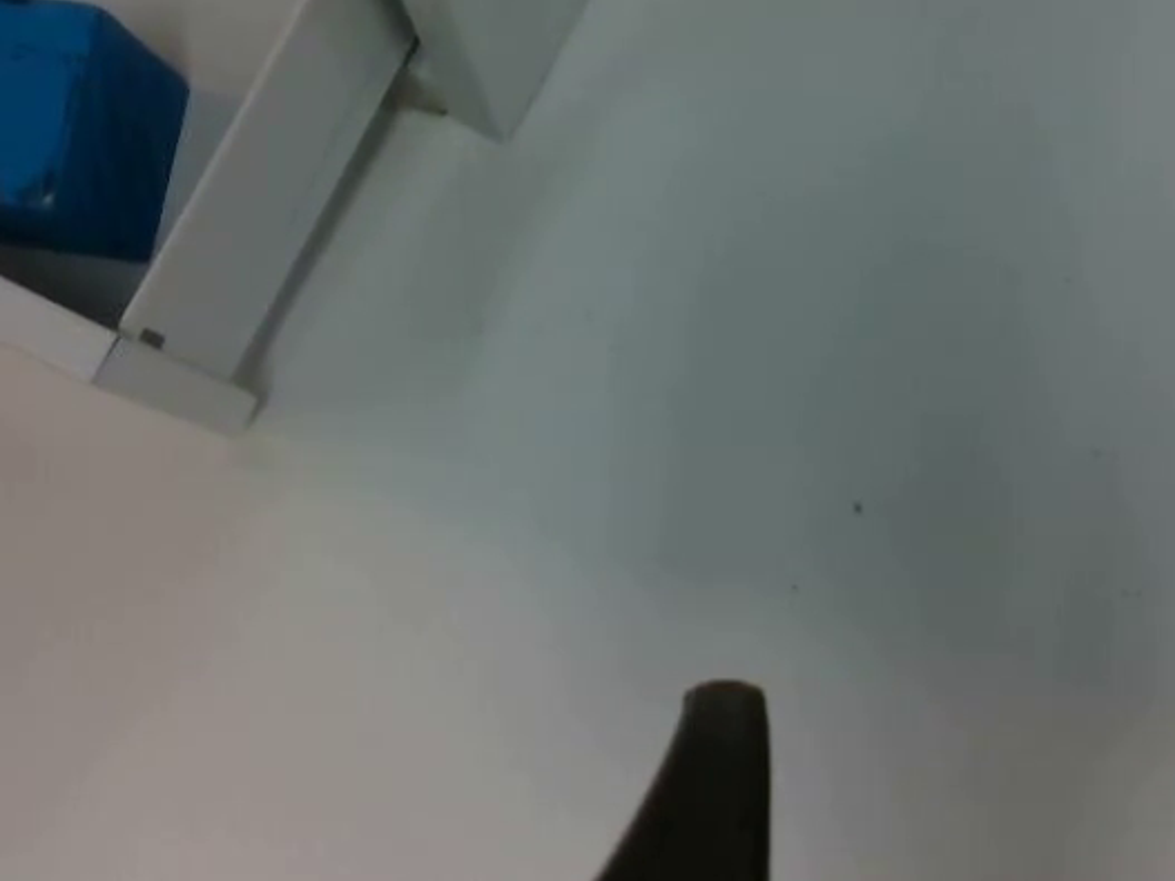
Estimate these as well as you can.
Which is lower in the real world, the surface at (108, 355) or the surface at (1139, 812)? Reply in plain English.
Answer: The surface at (1139, 812) is lower.
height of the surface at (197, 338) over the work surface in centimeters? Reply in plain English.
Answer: It's 4.6 centimeters up.
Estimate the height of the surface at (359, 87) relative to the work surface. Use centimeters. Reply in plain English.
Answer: Its height is 4.7 centimeters.
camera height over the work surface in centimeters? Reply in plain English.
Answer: The camera is at 35.5 centimeters.
